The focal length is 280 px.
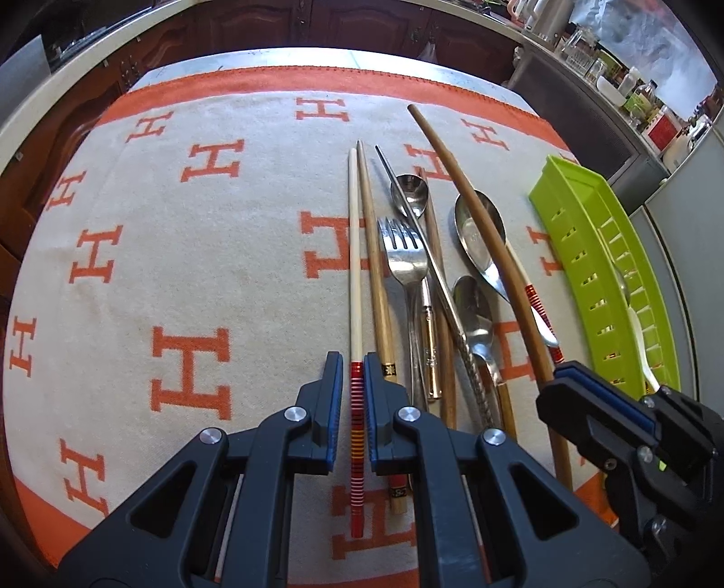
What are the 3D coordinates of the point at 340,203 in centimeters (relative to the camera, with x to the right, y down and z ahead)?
(-0.9, -5.1, 17.1)

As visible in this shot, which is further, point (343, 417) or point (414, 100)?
point (414, 100)

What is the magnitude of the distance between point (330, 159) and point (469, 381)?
17.1 cm

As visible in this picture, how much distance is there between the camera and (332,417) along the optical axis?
0.079m

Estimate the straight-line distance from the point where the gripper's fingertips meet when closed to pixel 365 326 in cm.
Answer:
1.8

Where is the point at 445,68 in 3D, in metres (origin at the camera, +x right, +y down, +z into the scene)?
(0.152, -0.362, 0.345)

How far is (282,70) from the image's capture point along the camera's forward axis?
0.811 ft

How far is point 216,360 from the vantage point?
121 mm

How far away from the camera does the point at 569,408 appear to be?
0.068m

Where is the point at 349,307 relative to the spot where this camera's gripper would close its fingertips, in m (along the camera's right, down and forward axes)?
(-0.003, -0.023, 0.013)

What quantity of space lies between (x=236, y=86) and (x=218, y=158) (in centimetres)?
13.2

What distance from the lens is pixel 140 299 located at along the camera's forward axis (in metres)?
0.124

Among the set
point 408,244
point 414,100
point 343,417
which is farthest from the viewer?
point 414,100

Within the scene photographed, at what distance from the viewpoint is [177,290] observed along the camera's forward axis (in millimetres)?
131

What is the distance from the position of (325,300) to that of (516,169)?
0.768 feet

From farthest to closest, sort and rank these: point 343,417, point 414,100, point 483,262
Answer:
point 414,100, point 483,262, point 343,417

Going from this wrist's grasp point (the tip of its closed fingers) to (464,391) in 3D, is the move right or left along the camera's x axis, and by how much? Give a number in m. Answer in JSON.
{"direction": "right", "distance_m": 0.058}

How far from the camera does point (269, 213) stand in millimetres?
160

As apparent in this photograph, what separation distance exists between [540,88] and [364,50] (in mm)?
597

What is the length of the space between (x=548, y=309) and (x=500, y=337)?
2.18 inches

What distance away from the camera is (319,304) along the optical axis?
141 millimetres

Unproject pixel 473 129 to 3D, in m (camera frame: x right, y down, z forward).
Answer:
(0.127, -0.166, 0.246)

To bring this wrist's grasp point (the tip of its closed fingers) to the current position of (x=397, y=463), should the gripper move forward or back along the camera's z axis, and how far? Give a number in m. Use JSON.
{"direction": "back", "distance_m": 0.065}

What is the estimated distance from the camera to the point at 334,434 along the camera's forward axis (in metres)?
0.074

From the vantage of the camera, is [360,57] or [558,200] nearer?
[558,200]

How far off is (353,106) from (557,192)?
198 mm
